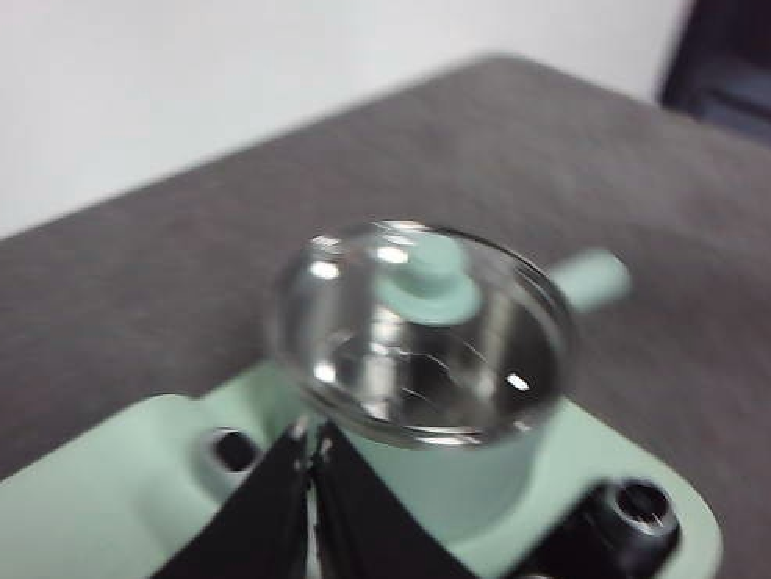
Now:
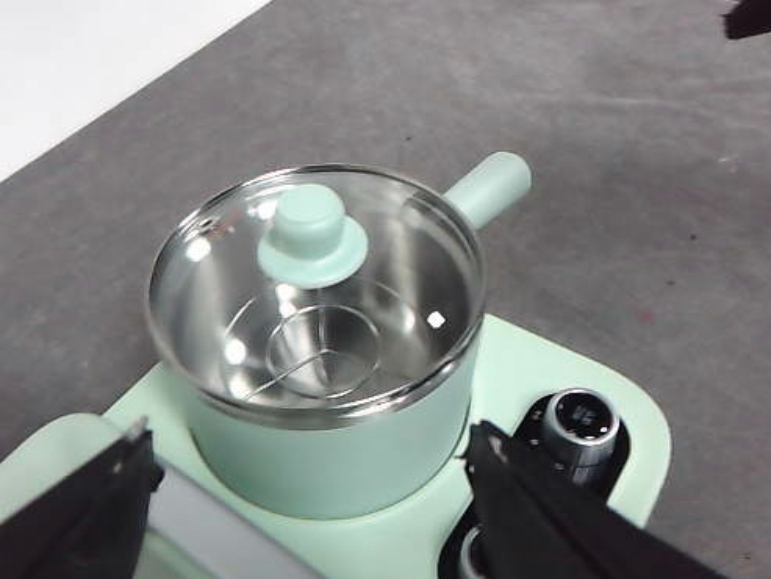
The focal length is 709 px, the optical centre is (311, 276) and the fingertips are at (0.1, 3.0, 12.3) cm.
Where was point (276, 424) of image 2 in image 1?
[363, 433]
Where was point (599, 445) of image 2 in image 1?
[655, 535]
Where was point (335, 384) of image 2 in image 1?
[409, 422]
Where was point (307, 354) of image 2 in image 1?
[386, 392]
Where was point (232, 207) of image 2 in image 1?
[359, 242]
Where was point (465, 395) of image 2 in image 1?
[525, 463]
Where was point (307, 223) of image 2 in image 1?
[434, 267]
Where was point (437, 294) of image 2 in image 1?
[522, 364]
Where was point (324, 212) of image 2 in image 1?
[450, 260]
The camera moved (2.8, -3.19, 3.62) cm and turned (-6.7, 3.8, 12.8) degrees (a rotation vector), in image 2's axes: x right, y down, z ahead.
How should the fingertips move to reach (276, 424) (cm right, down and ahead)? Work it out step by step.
Match in image 1: (363, 433)
Lens distortion: small
With the camera's turn undone = (363, 433) rotated by (6.7, -3.8, -12.8) degrees = (339, 338)
Disparity in y = 338 - 424 = -86 px
Pixels from centre = 338 - 276 = 62 px
Depth = (focal length · move down - pixels from centre · move ahead) / disparity = (709 · (-3.19) - 62 · 3.62) / (-86) = (-2261.71 - 224.44) / (-86) = -2486.15 / (-86) = 28.9 cm
Right of the camera = (x - centre x) · depth / focal length = (276 - 311) · 28.9 / 709 = -1.4 cm
Down from the camera = (y - centre y) · depth / focal length = (424 - 276) · 28.9 / 709 = 6.0 cm
Offset = (right, down, depth) - fingertips = (-1.4, 6.0, 28.9) - (0.1, 3.0, 12.3) = (-1.5, 3.0, 16.6) cm
Would the fingertips close on that exact spot? no
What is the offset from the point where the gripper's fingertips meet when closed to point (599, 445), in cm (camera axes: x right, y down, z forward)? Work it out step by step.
Match in image 1: (655, 535)
Lens distortion: small
With the camera's turn undone = (655, 535) rotated by (6.7, -3.8, -12.8) degrees = (627, 367)
Disparity in y = 367 - 445 = -78 px
Pixels from centre = 367 - 276 = 91 px
Depth = (focal length · move down - pixels from centre · move ahead) / disparity = (709 · (-3.19) - 91 · 3.62) / (-78) = (-2261.71 - 329.42) / (-78) = -2591.13 / (-78) = 33.2 cm
Right of the camera = (x - centre x) · depth / focal length = (599 - 311) · 33.2 / 709 = 13.5 cm
Down from the camera = (y - centre y) · depth / focal length = (445 - 276) · 33.2 / 709 = 7.9 cm
Offset = (right, down, depth) - fingertips = (13.5, 7.9, 33.2) - (0.1, 3.0, 12.3) = (13.4, 4.9, 20.9) cm
Would the fingertips close on that exact spot? no
